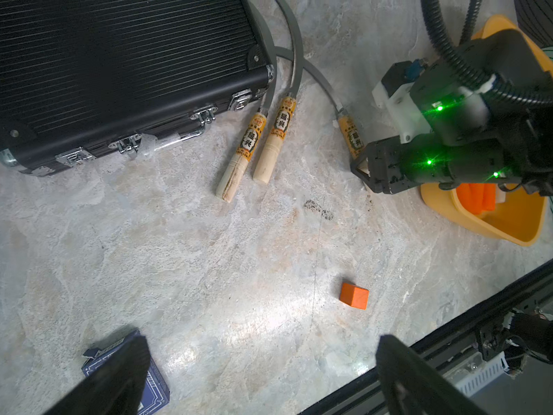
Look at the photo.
Give me the depth of the point at (458, 369).
[A] 257 millimeters [B] 474 millimeters [C] 874 millimeters [D] 1610 millimeters
-> [B]
What depth would a depth sensor at the camera report for the point at (207, 201)?
[A] 621 millimeters [B] 319 millimeters [C] 1210 millimeters [D] 2358 millimeters
-> [B]
From the camera, how far is the point at (430, 385)?
[A] 123 millimeters [B] 69 millimeters
-> [B]
what depth is the point at (377, 115) at
[A] 679 millimeters [B] 273 millimeters [C] 431 millimeters
-> [C]
What's the depth of the point at (15, 168) in this frame?
[A] 204 millimeters [B] 441 millimeters
-> [A]
Find the depth of the point at (334, 253).
[A] 641 millimeters [B] 1057 millimeters [C] 389 millimeters
-> [C]
From this vantage point, how far off is the point at (159, 368)?
[A] 473 millimeters [B] 772 millimeters [C] 290 millimeters
-> [C]
